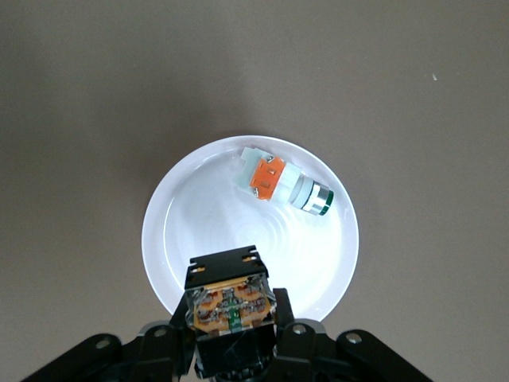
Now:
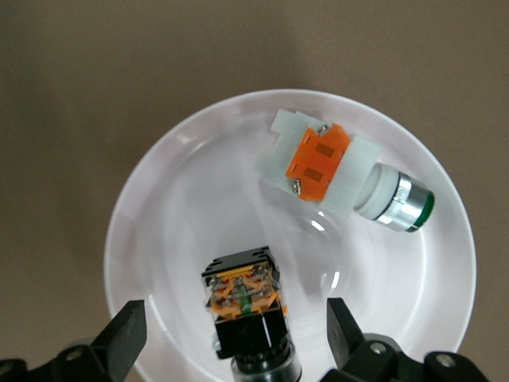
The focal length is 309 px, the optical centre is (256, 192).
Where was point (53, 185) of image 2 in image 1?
[99, 193]
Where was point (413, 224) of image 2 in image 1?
[322, 210]
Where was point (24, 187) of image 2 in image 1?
[79, 195]
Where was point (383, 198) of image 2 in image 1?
[304, 196]
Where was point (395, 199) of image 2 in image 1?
[310, 197]
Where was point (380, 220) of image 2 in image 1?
[304, 209]
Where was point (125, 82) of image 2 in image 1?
[147, 127]
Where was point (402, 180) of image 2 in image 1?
[315, 186]
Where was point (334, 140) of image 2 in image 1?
[276, 165]
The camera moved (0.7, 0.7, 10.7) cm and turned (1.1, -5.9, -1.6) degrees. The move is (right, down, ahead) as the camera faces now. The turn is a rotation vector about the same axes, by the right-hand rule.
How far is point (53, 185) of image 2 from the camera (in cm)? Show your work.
In image 1: (99, 193)
Lens distortion: small
With the camera's turn undone = (99, 193) rotated by (-1.1, 5.9, 1.6) degrees = (137, 195)
Parallax in x = 137 − 53 = 84 px
Pixels from centre = 137 − 256 = -119 px
Depth = (focal length × move right − pixels from centre × move ahead) ÷ parallax = (309 × 0.7 − (-119) × 10.7) ÷ 84 = (216.3 − (-1273.3)) ÷ 84 = 1489.6 ÷ 84 = 17.7 cm
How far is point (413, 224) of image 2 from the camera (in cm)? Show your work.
In image 1: (322, 210)
Lens distortion: small
With the camera's turn undone = (322, 210) rotated by (-1.1, 5.9, 1.6) degrees = (356, 219)
Parallax in x = 356 − 413 = -57 px
Pixels from centre = 356 − 256 = 100 px
Depth = (focal length × move right − pixels from centre × move ahead) ÷ parallax = (309 × 0.7 − 100 × 10.7) ÷ (-57) = (216.3 − 1070) ÷ (-57) = -853.7 ÷ (-57) = 15.0 cm
